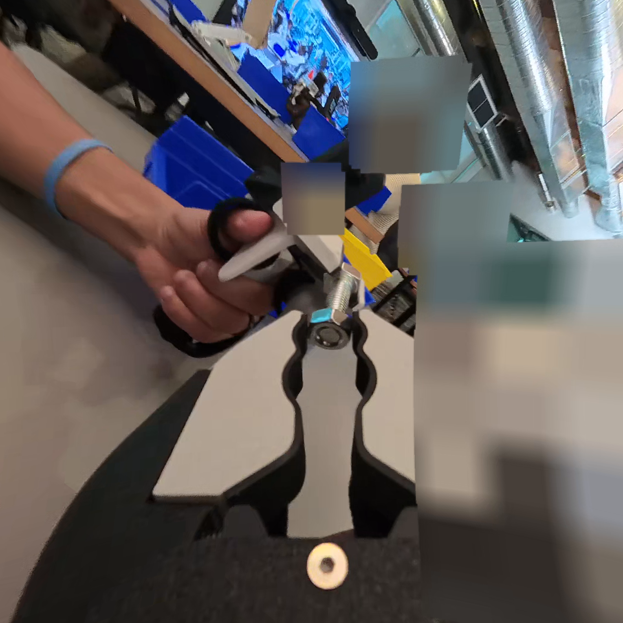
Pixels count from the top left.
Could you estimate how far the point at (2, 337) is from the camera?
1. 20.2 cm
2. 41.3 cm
1
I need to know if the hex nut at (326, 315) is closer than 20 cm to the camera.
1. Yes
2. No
1
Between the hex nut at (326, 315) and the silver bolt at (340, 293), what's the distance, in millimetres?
17 mm
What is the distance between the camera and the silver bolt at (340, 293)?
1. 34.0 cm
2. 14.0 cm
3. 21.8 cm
2
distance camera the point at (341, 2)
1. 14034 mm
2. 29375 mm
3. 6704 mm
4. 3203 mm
4
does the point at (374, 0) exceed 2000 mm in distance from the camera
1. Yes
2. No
1
